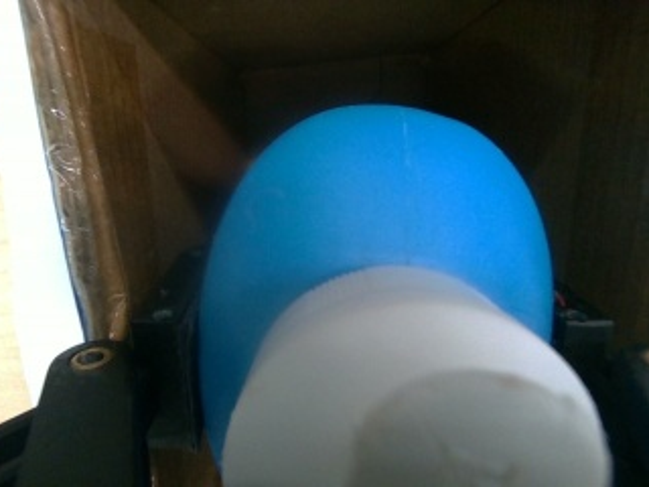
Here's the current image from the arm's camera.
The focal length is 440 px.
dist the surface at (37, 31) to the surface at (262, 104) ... 15.6 cm.
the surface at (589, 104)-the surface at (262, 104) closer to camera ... The surface at (589, 104).
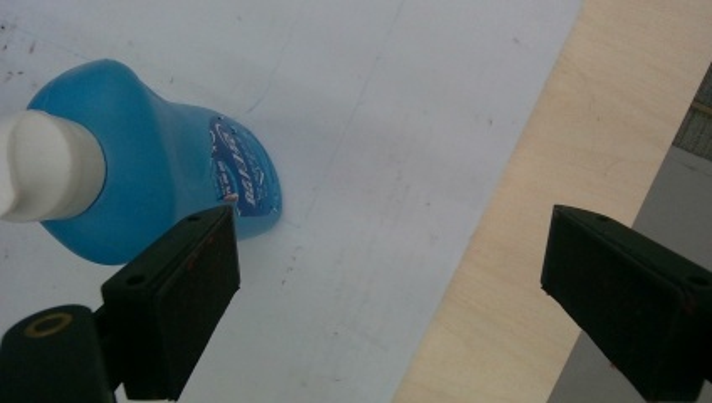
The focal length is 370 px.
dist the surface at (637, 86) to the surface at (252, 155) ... 28.8 cm.
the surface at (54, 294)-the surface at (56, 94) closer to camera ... The surface at (56, 94).
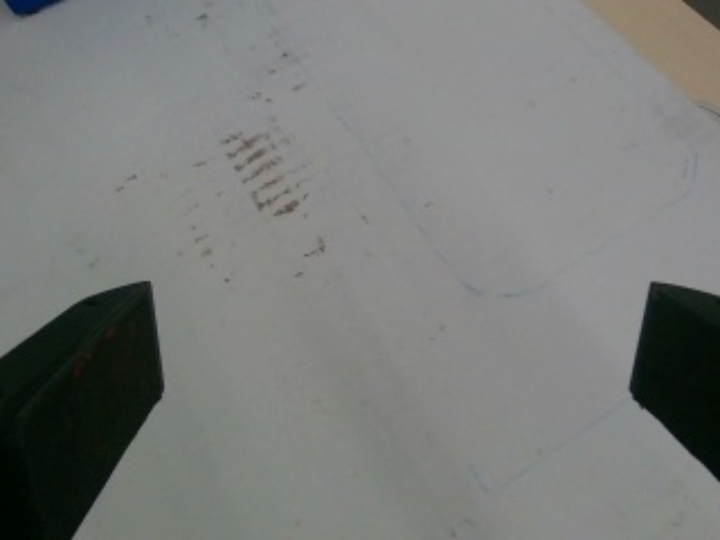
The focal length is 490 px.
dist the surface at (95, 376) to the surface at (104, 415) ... 0.7 cm.
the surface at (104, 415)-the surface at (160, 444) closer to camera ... The surface at (104, 415).
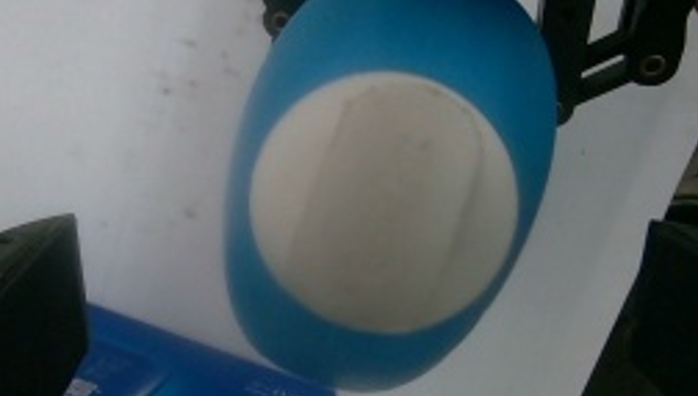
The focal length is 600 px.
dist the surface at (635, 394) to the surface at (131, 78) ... 39.6 cm.
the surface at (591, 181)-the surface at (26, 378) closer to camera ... The surface at (26, 378).
